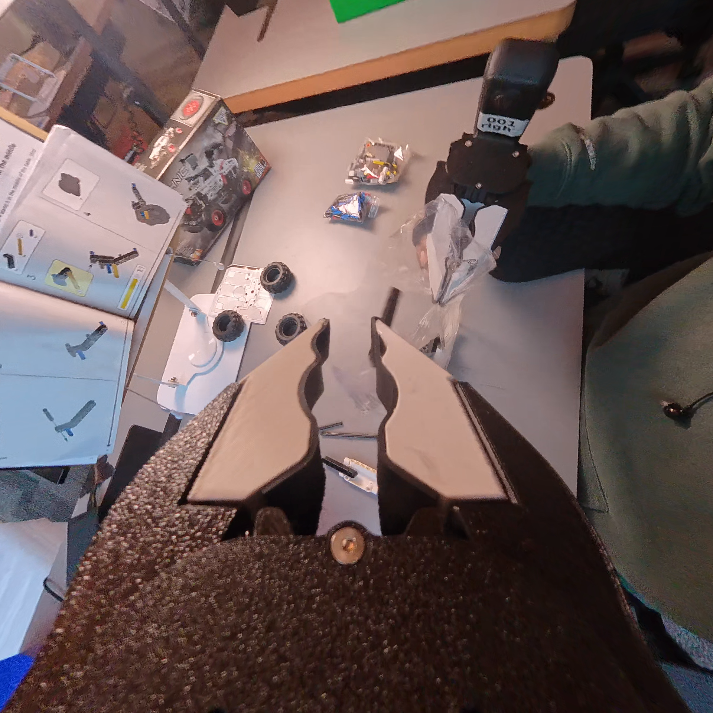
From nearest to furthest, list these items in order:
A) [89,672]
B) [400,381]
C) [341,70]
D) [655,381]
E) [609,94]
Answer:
[89,672]
[400,381]
[655,381]
[341,70]
[609,94]

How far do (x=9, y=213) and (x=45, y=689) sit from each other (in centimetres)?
45.2

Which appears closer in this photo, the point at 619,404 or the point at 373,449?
the point at 619,404

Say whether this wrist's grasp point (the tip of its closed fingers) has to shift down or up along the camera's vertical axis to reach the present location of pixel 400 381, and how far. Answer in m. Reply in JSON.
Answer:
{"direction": "down", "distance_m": 0.023}

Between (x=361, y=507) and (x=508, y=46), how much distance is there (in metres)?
0.452

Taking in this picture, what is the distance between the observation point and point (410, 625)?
1.70 inches

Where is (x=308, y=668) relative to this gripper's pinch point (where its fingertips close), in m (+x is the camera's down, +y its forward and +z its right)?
(0.056, -0.113, -0.006)

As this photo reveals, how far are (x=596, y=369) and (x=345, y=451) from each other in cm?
31.1

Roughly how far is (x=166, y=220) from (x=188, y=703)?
1.608 feet

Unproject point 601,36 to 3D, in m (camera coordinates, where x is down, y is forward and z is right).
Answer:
(-0.791, 0.739, 0.605)

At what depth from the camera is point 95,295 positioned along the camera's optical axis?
342 millimetres

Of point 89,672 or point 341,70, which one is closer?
point 89,672

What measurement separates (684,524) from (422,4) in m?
0.804

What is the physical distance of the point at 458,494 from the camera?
0.212 feet

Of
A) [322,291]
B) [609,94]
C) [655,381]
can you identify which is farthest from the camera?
[609,94]

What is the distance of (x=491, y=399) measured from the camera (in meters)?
0.371

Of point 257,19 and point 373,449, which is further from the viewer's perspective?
point 257,19

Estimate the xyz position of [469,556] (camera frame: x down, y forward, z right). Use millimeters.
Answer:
(34, 51, 19)

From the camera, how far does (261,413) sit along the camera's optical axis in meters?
0.085

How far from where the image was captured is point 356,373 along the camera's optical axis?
17.30 inches

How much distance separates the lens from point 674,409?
25.2cm

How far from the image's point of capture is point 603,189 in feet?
1.119

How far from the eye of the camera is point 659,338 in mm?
275

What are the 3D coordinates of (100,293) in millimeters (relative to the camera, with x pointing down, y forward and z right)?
(-73, 344, -295)

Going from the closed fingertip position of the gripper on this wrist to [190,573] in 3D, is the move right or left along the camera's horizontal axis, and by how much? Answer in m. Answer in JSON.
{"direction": "left", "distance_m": 0.027}

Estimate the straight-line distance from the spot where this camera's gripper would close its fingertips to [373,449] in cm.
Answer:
28.5

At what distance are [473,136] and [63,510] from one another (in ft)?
7.208
